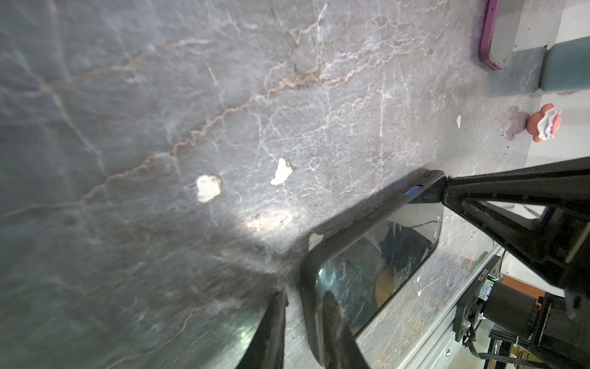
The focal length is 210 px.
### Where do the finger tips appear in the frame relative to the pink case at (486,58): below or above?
In the frame, the finger tips are below the pink case at (486,58).

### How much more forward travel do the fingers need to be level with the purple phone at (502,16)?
16.6 centimeters more.

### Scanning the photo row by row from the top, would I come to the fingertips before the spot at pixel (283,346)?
Yes.

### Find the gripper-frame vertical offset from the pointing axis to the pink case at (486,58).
It's 9.8 centimeters up.

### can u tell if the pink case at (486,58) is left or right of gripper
right

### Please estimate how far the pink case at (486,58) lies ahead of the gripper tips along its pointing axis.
15.3 centimeters along the approach axis.

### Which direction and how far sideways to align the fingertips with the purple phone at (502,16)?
18.4 centimeters to the right, more or less.

